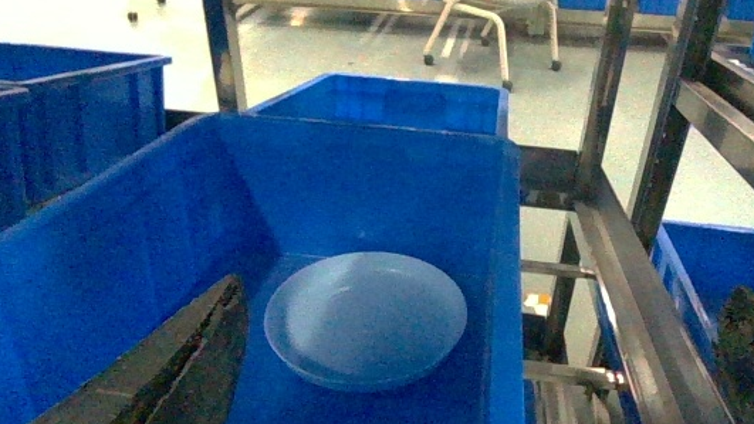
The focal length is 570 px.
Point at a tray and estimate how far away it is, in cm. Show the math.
Location: (367, 318)
Endpoints: (263, 321), (466, 321)
Size in pixels = 466 - 263 = 203 px
True size ≈ 18.4 cm
Distance = focal length × true size / size in pixels = 570 × 18.4 / 203 = 51.7 cm
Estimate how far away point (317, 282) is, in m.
0.580
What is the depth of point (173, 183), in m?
0.525
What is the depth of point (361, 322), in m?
0.541
